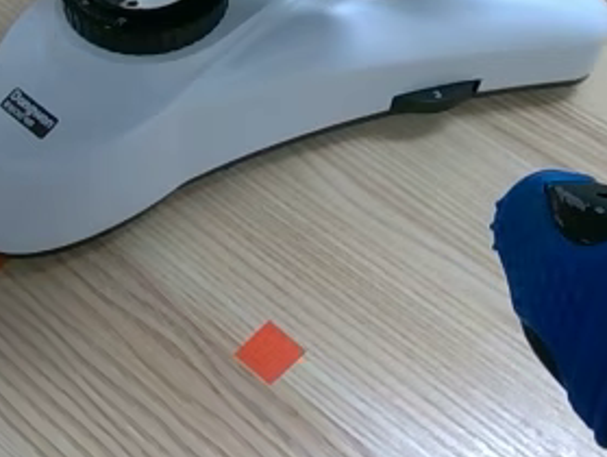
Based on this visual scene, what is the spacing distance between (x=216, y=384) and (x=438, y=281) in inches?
4.04

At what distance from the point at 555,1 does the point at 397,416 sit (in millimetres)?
202

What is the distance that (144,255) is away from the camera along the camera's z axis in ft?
1.163

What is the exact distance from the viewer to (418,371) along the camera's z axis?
339 millimetres

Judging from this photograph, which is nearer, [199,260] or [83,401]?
[83,401]

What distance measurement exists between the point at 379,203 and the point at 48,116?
14.9 cm

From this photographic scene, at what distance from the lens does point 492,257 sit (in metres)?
0.371

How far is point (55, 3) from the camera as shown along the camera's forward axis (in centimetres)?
32.9

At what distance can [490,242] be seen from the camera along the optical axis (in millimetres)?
375

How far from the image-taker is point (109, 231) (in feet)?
1.172

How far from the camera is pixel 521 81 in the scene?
0.408 metres

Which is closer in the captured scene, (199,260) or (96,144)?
(96,144)

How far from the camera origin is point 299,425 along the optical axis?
0.323 meters

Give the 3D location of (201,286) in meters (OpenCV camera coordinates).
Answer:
(-0.042, 0.023, 0.350)

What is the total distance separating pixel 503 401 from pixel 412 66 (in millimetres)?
144

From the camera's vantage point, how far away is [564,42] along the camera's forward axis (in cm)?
39.7

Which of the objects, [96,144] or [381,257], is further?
[381,257]

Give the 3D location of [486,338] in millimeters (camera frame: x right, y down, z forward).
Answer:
(73, 44, 350)

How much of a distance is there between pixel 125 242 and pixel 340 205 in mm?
95

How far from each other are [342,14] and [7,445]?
212mm

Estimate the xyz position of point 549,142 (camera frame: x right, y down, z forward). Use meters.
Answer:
(0.115, -0.041, 0.409)
